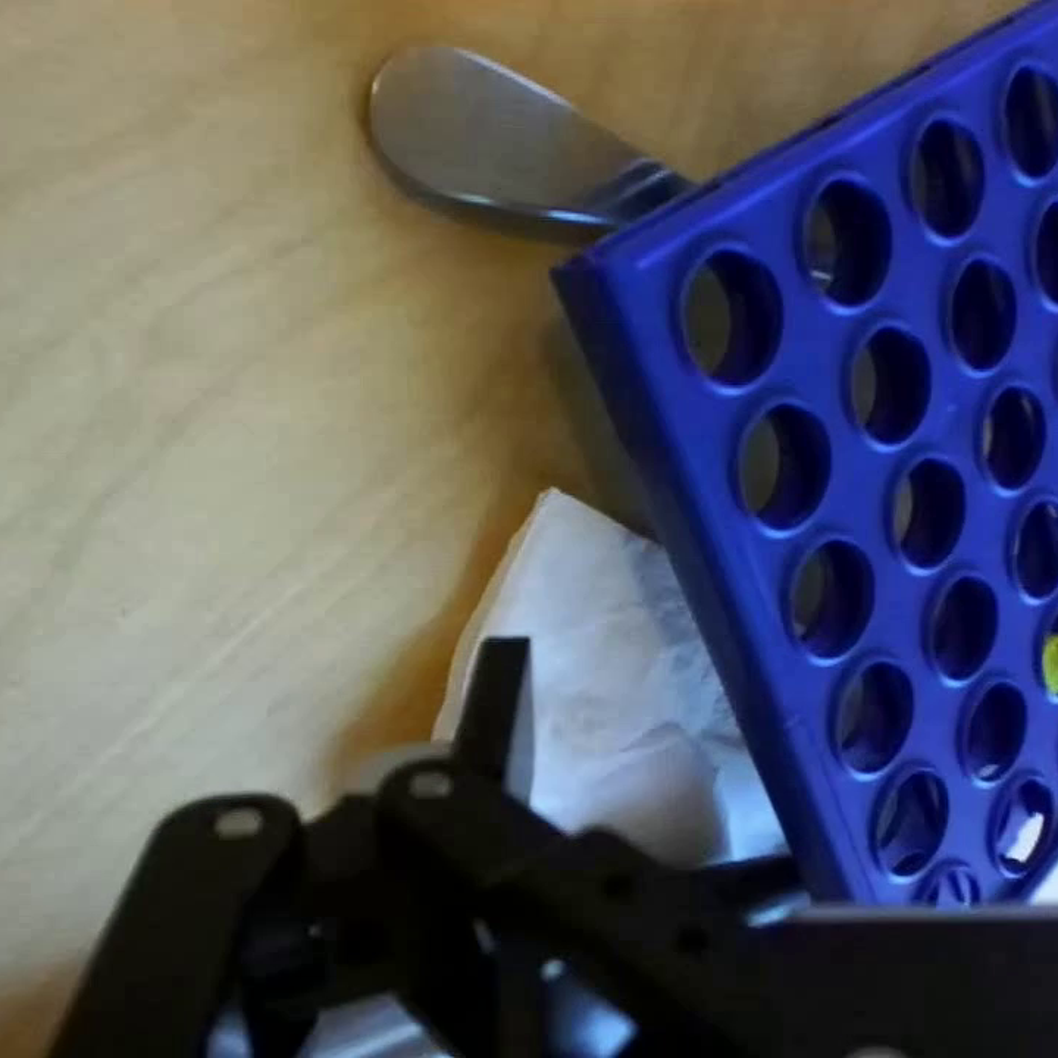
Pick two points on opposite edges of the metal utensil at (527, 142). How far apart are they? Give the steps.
Real size ≈ 2.7 cm
Edges: (487, 221), (553, 93)
Apparent size = √((553 - 487)² + (221 - 93)²) = 144 px
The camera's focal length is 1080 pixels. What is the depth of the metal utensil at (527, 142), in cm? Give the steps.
Depth = focal length × real size / apparent size = 1080 × 2.7 / 144 = 20.2 cm
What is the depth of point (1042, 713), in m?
0.271
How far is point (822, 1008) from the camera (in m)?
0.074
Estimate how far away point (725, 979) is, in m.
0.078
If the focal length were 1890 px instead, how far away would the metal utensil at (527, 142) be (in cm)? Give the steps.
Depth = focal length × real size / apparent size = 1890 × 2.7 / 144 = 35.4 cm
